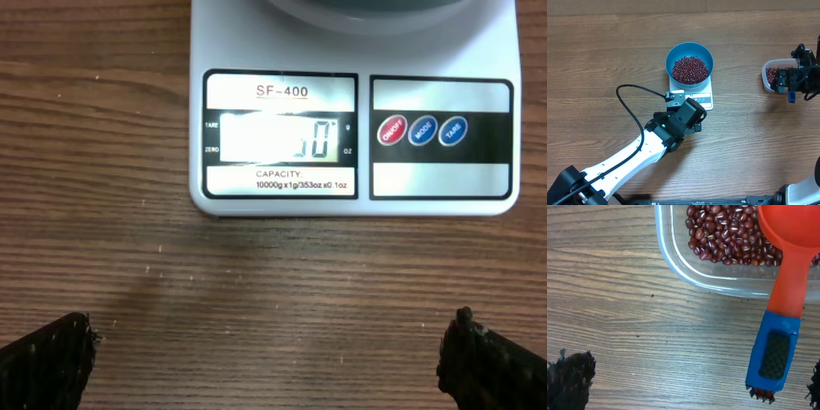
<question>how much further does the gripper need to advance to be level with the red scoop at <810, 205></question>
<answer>3.7 inches forward.</answer>
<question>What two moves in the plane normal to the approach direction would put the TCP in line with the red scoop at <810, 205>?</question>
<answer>Shift 2.8 inches to the right and 2.1 inches up.</answer>
